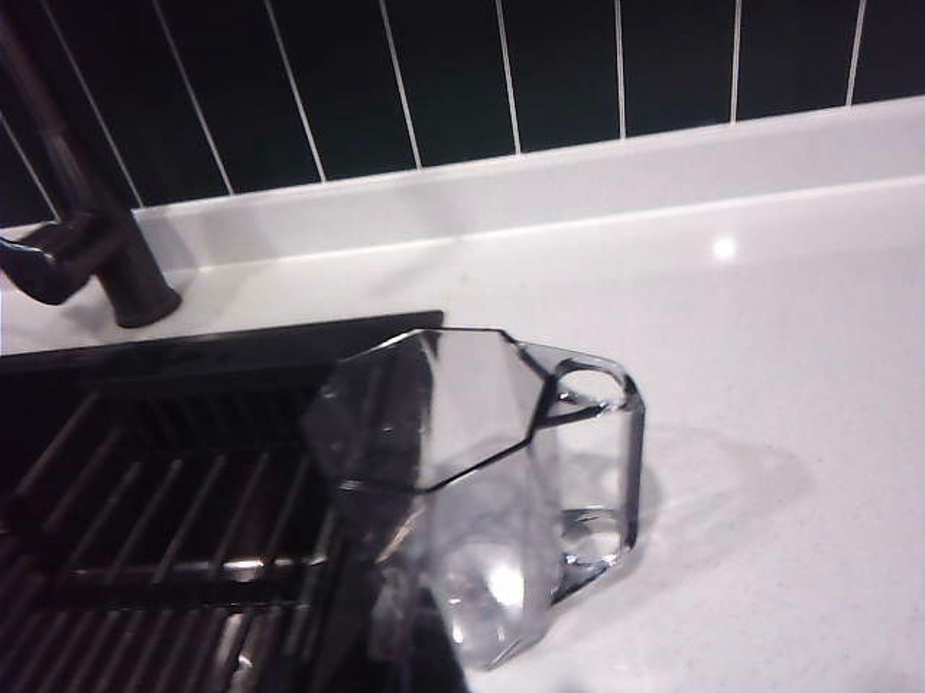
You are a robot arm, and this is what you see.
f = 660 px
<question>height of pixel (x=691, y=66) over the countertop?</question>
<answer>10.1 cm.</answer>
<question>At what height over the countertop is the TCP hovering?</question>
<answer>14.6 cm.</answer>
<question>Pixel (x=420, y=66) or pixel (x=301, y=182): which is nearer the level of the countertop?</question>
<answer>Pixel (x=301, y=182).</answer>
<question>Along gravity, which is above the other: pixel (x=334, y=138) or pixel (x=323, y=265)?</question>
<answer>Pixel (x=334, y=138).</answer>
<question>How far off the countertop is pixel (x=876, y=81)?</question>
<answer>7.4 cm.</answer>
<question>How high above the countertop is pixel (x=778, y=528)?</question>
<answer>0.0 cm.</answer>
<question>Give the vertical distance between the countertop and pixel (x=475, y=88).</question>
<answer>11.0 cm.</answer>
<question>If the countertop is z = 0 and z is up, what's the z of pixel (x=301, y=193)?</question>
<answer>5.4 cm.</answer>
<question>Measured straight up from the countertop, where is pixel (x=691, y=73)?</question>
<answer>9.6 cm.</answer>
